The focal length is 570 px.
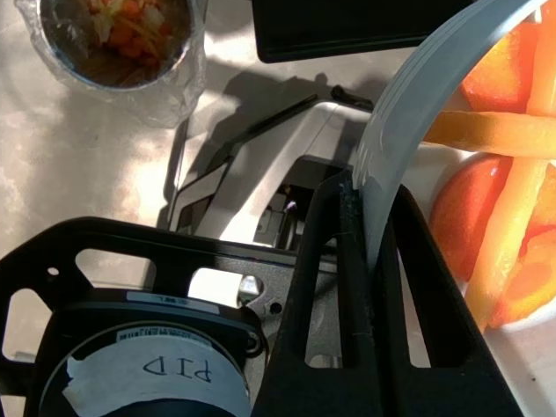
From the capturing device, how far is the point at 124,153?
3.578 feet

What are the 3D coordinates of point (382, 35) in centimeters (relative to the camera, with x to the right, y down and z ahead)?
(5.1, -8.4, 27.8)

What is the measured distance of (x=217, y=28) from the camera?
1046mm

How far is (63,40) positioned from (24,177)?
363 millimetres

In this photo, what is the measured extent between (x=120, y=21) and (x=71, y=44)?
0.08 metres

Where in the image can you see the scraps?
(540, 153)

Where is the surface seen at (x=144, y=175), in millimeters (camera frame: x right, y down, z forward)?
(-253, -62, 1110)

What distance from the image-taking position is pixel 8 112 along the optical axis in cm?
103.6

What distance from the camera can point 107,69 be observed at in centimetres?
81.7

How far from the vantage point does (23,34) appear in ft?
3.28

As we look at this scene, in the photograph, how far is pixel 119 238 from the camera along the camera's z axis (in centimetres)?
25.8

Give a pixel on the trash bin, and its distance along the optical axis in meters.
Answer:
(118, 16), 0.837 meters

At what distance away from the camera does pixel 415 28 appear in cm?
27.9

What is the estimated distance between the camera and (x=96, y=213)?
111.7 centimetres

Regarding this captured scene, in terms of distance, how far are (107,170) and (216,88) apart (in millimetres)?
256

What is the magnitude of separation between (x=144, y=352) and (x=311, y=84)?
3.032 feet
